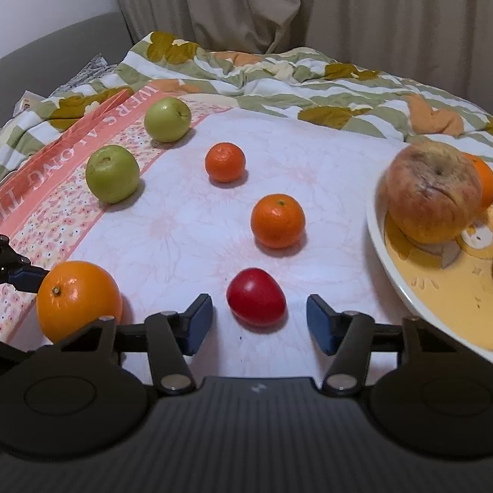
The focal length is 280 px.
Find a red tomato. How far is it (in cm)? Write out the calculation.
Pixel: (256, 296)
Edges: (232, 313), (281, 288)
Size in pixels = √((281 − 232)² + (313 − 288)²) = 55 px
Actual size ≈ 3.1 cm
Distance from the camera = focal length × actual size ÷ size in pixels = 280 × 3.1 ÷ 55 = 15.8 cm
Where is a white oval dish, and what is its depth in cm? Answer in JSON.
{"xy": [399, 280], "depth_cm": 13.9}
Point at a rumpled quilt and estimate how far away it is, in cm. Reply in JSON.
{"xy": [292, 87], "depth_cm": 86.5}
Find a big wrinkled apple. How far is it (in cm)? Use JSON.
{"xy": [432, 192], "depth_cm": 14.5}
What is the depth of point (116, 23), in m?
1.162
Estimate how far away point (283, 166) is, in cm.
26.6
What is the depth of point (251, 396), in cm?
5.3
